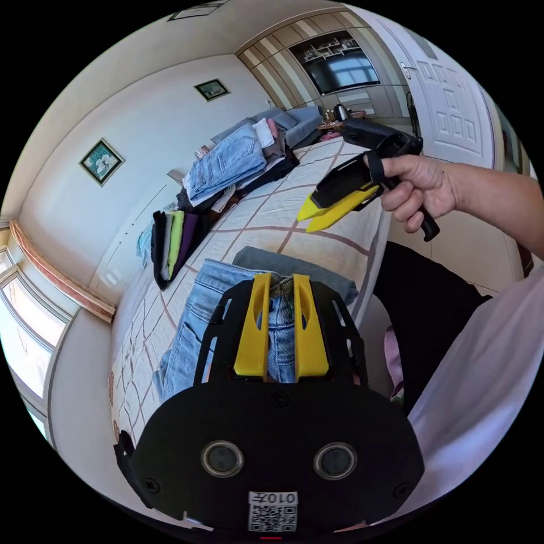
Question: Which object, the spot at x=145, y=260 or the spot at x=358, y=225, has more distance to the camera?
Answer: The spot at x=145, y=260

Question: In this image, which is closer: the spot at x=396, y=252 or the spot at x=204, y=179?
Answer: The spot at x=396, y=252

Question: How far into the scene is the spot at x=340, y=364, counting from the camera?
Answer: 62 mm

